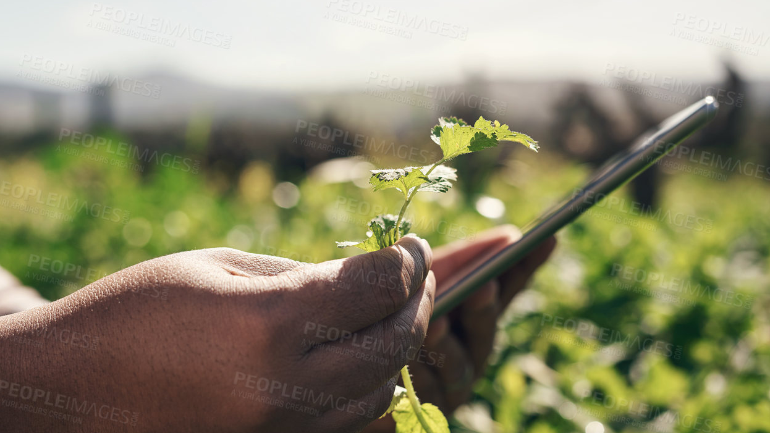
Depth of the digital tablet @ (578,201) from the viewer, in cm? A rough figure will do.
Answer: It's 33 cm away.
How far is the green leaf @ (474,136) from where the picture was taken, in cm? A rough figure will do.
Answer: Maybe 30 cm.
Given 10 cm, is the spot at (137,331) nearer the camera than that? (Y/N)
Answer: N
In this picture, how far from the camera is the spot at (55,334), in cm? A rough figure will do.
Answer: Roughly 27 cm.
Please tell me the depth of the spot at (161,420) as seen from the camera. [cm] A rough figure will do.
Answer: About 28 cm from the camera.
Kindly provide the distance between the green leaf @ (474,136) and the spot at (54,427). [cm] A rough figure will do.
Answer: Around 19 cm.
